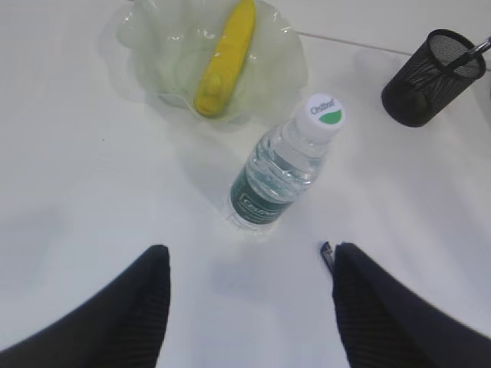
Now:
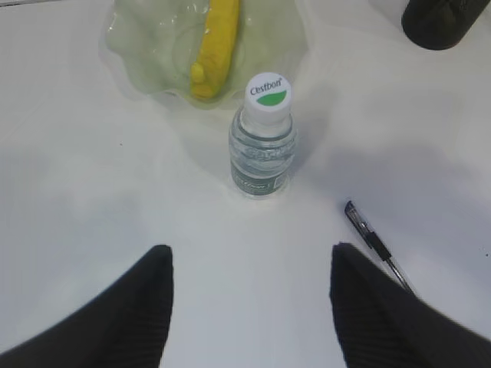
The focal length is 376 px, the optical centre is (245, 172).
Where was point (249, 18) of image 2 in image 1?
[254, 56]
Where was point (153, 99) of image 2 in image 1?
[147, 105]
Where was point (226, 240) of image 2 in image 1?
[207, 265]
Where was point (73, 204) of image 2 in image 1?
[34, 196]
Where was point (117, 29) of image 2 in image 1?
[129, 26]
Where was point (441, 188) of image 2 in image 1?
[409, 248]
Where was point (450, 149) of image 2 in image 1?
[417, 214]
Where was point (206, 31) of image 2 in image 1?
[216, 54]
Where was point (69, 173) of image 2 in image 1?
[36, 161]
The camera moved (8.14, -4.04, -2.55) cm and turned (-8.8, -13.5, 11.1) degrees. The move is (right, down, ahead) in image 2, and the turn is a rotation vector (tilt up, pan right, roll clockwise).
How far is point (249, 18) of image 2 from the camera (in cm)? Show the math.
Match in image 1: (254, 56)
Lens distortion: small
With the camera's turn undone = (254, 56) rotated by (8.8, 13.5, -11.1) degrees = (317, -24)
Shift in x = 317 - 249 = 68 px
Pixels from centre = 317 - 245 = 72 px
Depth = (focal length * move right - pixels from centre * move ahead) / shift = (376 * 8.14 - 72 * (-2.55)) / 68 = (3060.64 - (-183.6)) / 68 = 3244.24 / 68 = 47.7 cm
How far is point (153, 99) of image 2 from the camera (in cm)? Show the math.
Match in image 1: (147, 105)
Lens distortion: small
With the camera's turn undone = (147, 105) rotated by (8.8, 13.5, -11.1) degrees = (219, 59)
Shift in x = 219 - 153 = 66 px
Pixels from centre = 219 - 245 = -26 px
Depth = (focal length * move right - pixels from centre * move ahead) / shift = (376 * 8.14 - (-26) * (-2.55)) / 66 = (3060.64 - 66.3) / 66 = 2994.34 / 66 = 45.4 cm
